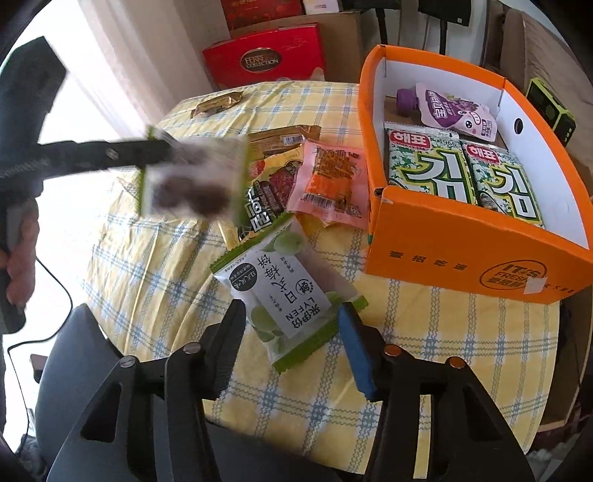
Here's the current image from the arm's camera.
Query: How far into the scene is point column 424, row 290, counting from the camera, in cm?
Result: 12.3 cm
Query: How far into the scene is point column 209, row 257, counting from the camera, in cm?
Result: 16.5 cm
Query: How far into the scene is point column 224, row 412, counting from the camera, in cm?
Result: 11.0 cm
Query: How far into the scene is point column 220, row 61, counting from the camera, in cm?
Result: 46.2 cm
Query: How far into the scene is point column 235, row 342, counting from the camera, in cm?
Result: 9.6 cm
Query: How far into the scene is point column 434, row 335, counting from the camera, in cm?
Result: 10.9 cm
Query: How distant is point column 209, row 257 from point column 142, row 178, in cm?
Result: 7.7 cm
